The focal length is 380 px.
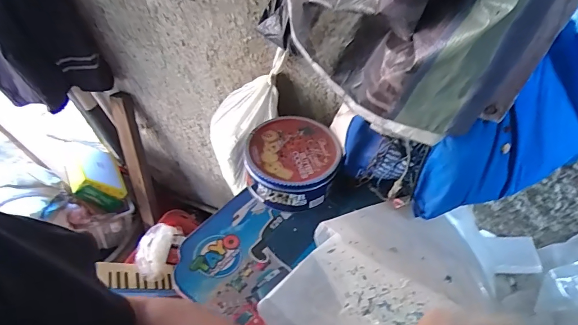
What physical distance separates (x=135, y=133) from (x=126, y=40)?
0.49m

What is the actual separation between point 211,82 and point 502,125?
2.329 ft

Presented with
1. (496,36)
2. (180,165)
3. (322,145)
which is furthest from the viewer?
(180,165)

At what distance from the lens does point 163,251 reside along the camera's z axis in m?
1.22

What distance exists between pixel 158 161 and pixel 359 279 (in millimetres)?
1240

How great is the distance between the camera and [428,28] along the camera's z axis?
1.276 feet

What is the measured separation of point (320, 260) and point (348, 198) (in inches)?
10.11

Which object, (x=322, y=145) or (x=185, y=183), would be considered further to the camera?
(x=185, y=183)

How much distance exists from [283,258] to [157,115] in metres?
0.80

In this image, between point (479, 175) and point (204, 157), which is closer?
point (479, 175)

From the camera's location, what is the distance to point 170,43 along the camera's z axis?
975 mm

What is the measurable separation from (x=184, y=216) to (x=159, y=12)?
2.404 feet

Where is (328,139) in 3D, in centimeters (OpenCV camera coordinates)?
(8.1, -4.7, 77.6)

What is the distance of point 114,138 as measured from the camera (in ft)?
5.11

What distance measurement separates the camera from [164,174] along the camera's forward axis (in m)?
1.65

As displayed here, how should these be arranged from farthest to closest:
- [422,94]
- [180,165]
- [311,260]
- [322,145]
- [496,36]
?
[180,165]
[322,145]
[311,260]
[422,94]
[496,36]

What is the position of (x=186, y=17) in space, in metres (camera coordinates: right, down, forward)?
(-0.239, -0.339, 0.882)

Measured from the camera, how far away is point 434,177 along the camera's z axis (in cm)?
60.1

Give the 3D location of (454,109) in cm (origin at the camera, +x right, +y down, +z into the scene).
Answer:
(20.2, -6.4, 46.4)

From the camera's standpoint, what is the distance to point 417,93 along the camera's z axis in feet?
1.47

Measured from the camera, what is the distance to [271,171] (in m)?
0.72

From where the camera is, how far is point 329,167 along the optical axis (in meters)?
0.72

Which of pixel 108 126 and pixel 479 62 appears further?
pixel 108 126
